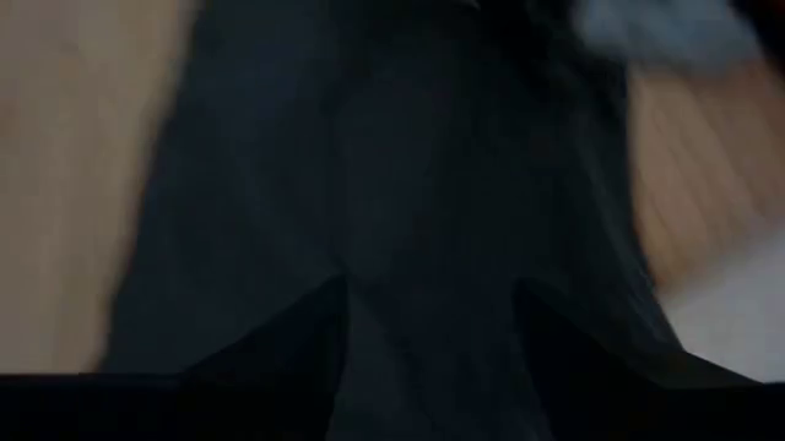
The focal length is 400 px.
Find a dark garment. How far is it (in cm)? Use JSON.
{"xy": [390, 152], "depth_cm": 28.3}
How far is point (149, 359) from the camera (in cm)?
20.9
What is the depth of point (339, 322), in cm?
9.7
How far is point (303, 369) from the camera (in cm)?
7.1
